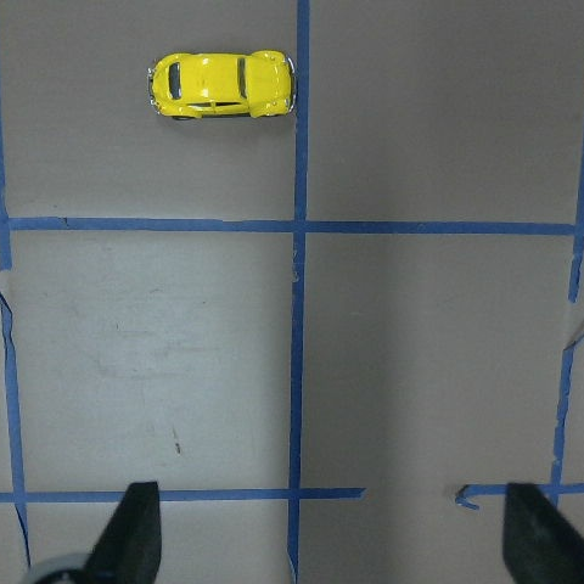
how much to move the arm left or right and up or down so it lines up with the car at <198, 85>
Left 7.8 centimetres; up 18.1 centimetres
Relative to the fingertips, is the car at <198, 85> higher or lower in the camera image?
Higher
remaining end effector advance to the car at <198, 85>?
27.9 centimetres
